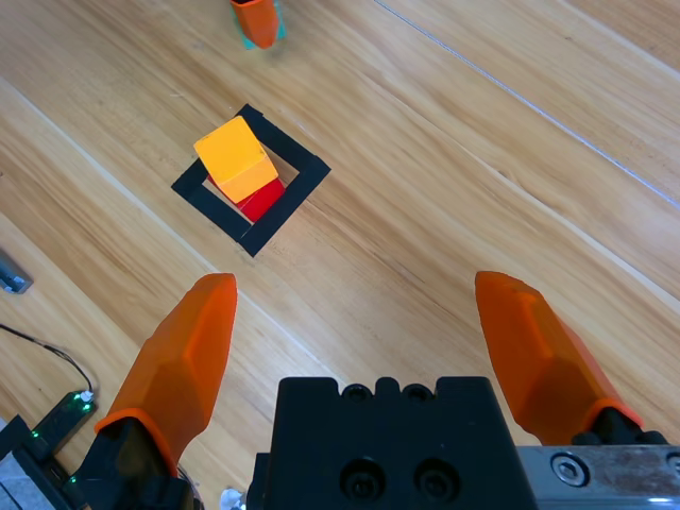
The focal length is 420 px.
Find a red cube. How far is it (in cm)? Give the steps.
Position in the image: (260, 196)
Edge pixels: (244, 214), (284, 187)
Size in pixels = √((284 − 244)² + (214 − 187)²) = 48 px
True size ≈ 4.0 cm
Depth = focal length × true size / size in pixels = 420 × 4.0 / 48 = 35.0 cm
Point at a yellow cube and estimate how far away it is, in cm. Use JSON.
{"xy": [236, 157], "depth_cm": 28.3}
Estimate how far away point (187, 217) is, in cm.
36.4
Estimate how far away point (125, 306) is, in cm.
35.5
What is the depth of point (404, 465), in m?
0.067
